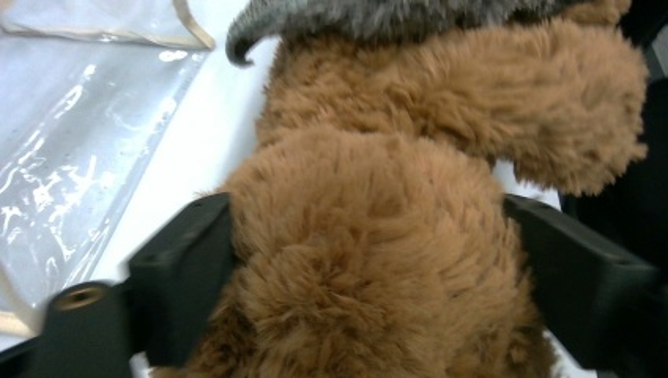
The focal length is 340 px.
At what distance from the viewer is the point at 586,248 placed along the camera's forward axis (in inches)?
2.64

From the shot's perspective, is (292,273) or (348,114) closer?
(292,273)

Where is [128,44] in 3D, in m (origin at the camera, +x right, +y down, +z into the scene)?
(-0.186, -0.131, 0.307)

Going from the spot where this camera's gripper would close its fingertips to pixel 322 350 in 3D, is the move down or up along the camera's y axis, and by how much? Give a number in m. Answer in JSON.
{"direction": "down", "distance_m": 0.029}

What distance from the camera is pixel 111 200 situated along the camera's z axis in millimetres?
231

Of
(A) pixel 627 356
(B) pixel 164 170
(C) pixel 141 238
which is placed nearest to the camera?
(A) pixel 627 356

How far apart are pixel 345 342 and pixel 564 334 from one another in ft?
0.149

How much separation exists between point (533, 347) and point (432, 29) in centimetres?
10.5

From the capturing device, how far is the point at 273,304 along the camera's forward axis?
8.1cm

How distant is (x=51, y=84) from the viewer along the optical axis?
0.934 ft

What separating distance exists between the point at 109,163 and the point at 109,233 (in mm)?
58

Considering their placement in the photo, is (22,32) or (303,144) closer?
(303,144)

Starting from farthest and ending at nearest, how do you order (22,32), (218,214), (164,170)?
(22,32)
(164,170)
(218,214)

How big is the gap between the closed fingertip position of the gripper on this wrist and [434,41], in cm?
6.7

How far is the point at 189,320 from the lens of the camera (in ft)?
0.219

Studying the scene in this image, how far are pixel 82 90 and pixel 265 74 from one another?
15.2 centimetres

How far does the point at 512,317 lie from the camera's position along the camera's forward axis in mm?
80

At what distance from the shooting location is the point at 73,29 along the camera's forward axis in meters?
0.314

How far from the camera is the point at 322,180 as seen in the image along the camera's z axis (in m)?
0.091

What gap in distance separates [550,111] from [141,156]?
0.252 m

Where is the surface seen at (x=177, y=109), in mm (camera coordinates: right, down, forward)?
(-124, -63, 268)

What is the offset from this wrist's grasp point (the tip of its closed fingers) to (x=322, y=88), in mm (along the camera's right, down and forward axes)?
(-14, -44, 10)

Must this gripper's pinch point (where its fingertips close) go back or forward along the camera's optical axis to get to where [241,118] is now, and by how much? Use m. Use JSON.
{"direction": "forward", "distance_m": 0.149}

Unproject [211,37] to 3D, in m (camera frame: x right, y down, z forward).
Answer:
(-0.107, -0.133, 0.298)

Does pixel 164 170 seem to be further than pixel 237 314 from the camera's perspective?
Yes

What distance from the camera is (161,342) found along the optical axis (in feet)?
0.203
